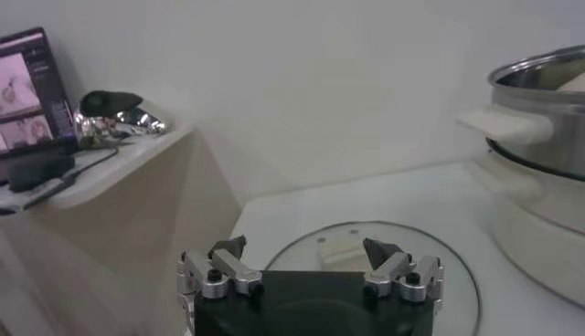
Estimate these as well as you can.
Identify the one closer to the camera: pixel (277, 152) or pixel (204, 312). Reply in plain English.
That would be pixel (204, 312).

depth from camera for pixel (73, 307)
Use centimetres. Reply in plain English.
Roughly 93.4 cm from the viewpoint.

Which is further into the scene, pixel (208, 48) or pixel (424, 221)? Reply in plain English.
That's pixel (208, 48).

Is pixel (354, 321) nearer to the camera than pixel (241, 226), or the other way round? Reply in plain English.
Looks like pixel (354, 321).

